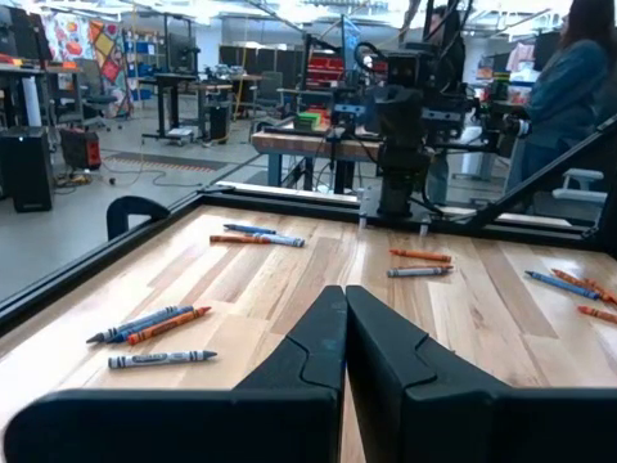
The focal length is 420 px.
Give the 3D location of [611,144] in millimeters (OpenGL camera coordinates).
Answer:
(483, 138, -657)

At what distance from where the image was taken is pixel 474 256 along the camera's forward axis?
2.145 feet

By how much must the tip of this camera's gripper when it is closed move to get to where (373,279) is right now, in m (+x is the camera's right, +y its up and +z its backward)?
(0.077, -0.044, -0.447)

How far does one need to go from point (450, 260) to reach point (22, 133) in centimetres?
372.1

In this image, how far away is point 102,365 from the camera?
35.9cm

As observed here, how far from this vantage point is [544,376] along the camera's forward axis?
1.261ft

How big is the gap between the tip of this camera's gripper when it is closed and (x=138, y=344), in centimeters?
34.2

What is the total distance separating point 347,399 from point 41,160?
3725mm

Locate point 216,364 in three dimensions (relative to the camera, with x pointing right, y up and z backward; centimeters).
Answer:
(-8.3, -12.0, -37.3)

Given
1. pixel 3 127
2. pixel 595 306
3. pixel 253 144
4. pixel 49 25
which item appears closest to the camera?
pixel 595 306

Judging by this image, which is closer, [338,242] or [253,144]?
[338,242]

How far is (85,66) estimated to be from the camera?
462.5 cm

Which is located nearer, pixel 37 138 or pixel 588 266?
pixel 588 266

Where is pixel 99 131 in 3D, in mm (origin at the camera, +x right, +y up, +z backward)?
(-2676, 1277, -5320)

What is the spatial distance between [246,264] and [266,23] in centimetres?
487.7

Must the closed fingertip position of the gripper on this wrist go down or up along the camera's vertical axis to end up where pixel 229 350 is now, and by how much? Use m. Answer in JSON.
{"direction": "down", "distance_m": 0.092}

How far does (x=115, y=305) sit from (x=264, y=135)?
1.498 metres

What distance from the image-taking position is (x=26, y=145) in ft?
10.617

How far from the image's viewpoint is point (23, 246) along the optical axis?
2706mm

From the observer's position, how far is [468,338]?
43.7 cm

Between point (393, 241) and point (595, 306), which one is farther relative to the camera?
point (393, 241)

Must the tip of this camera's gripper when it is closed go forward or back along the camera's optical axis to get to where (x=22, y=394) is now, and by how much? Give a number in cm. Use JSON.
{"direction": "forward", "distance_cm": 21.3}

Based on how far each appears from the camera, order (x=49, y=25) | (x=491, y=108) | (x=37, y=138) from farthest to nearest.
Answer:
(x=49, y=25)
(x=37, y=138)
(x=491, y=108)

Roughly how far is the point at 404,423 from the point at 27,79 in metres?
5.030

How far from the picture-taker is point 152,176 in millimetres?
4558

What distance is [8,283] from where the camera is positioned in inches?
88.30

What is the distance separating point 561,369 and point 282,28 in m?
5.058
